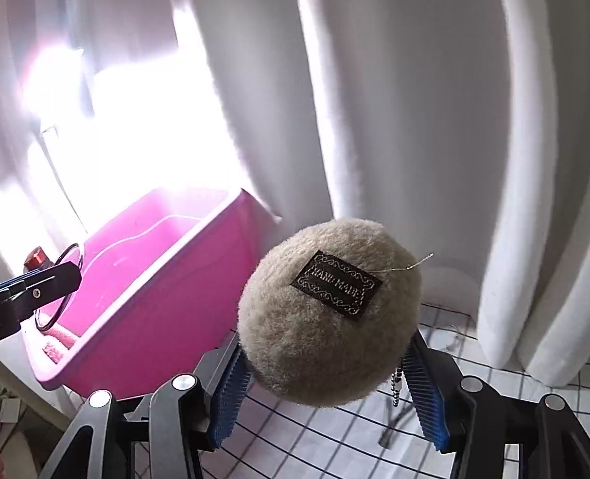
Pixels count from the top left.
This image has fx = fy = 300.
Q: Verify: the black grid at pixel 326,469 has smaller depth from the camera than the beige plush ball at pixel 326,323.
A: no
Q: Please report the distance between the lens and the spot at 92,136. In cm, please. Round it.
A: 56
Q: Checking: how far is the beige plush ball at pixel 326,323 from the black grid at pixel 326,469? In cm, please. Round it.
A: 28
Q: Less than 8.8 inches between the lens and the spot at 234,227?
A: no
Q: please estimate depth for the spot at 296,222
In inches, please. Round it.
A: 16
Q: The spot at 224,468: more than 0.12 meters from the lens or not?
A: yes
